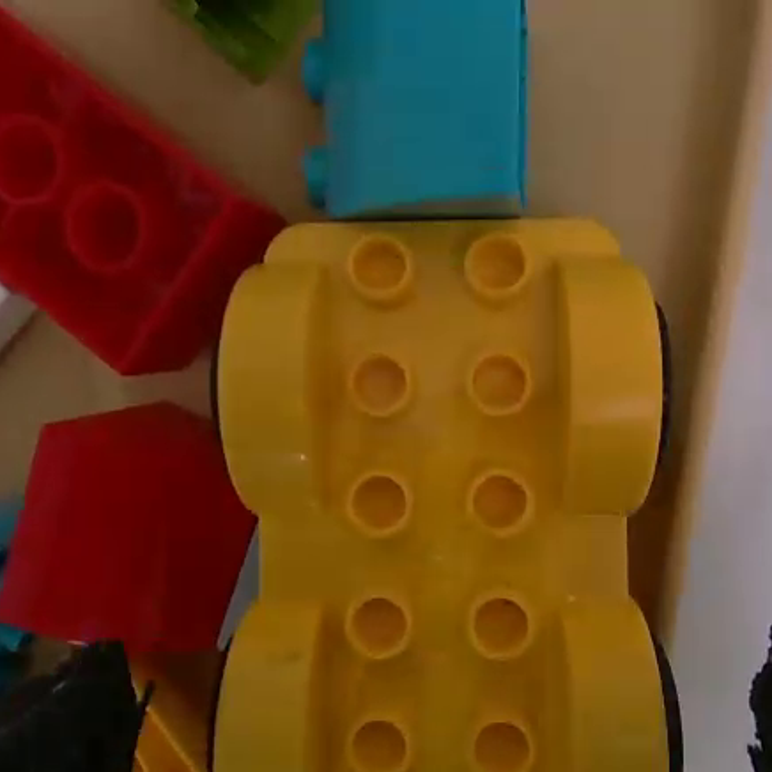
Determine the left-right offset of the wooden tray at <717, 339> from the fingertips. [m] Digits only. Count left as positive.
-0.04
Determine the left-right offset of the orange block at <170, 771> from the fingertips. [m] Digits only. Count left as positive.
0.04
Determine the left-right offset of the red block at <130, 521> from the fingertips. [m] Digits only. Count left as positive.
0.04
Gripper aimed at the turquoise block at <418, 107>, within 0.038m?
No.
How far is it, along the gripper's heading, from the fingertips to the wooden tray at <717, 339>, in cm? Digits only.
3
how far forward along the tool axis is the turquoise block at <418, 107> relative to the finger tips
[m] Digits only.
0.03
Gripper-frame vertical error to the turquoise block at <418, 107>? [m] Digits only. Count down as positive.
-0.07
